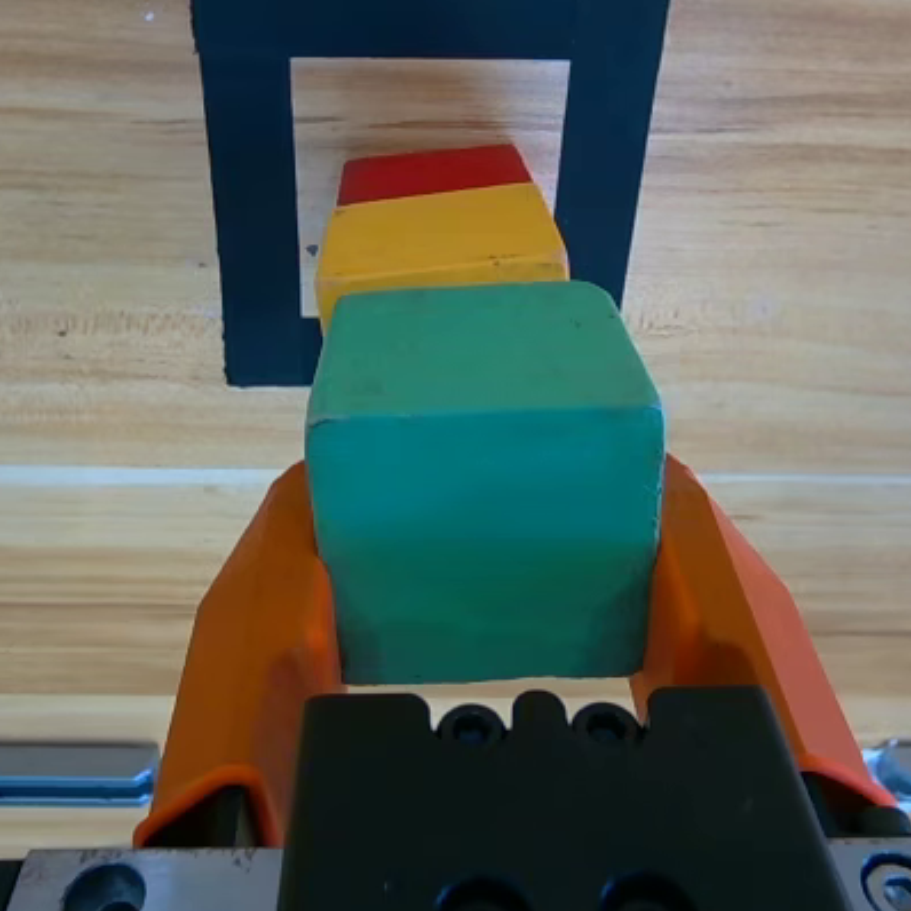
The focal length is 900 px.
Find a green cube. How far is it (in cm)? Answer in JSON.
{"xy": [481, 479], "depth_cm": 10.8}
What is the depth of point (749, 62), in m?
0.200
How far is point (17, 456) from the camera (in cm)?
25.1
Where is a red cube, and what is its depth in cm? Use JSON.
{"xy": [433, 172], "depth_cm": 18.9}
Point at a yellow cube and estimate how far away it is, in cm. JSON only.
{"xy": [438, 246], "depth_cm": 14.8}
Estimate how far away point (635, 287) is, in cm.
22.8
